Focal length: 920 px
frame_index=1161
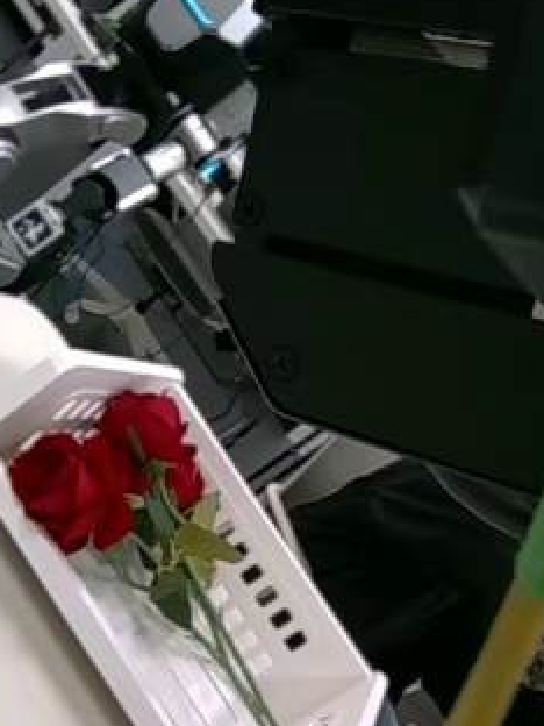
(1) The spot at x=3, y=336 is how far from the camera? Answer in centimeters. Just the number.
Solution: 90.7
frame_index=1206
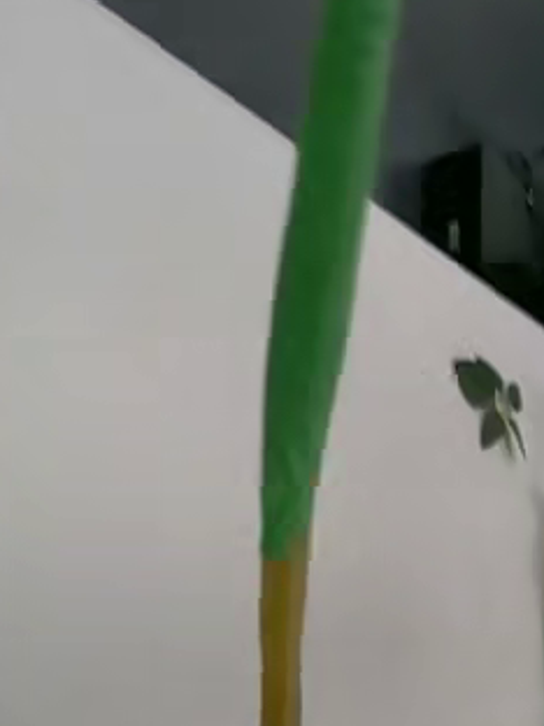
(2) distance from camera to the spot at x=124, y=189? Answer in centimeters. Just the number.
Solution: 55.9
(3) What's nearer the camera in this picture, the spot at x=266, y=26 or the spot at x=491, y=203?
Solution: spot at x=266, y=26
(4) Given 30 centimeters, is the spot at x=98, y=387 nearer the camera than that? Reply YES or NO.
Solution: NO
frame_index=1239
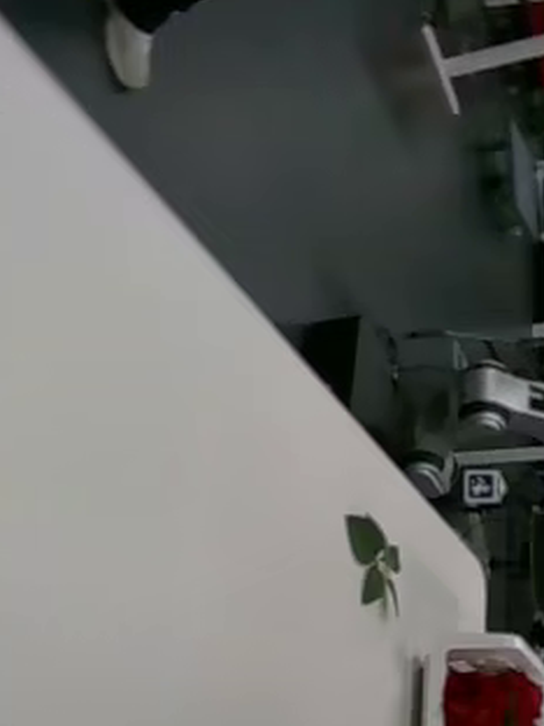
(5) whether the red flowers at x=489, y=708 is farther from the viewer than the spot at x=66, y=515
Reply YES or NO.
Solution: YES
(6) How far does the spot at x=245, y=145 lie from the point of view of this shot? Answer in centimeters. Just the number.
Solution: 260.1
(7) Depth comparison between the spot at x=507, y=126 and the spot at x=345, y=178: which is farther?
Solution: spot at x=507, y=126
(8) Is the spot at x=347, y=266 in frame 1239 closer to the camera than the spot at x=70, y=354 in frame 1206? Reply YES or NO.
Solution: NO
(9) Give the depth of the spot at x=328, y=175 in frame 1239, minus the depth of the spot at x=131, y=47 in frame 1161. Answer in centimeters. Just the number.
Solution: 100.7
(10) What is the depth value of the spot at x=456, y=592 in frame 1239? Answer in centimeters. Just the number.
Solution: 125.9
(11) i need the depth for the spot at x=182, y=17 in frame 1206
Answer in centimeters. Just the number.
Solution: 191.2
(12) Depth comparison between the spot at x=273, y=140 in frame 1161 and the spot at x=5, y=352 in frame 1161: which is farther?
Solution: spot at x=5, y=352 in frame 1161
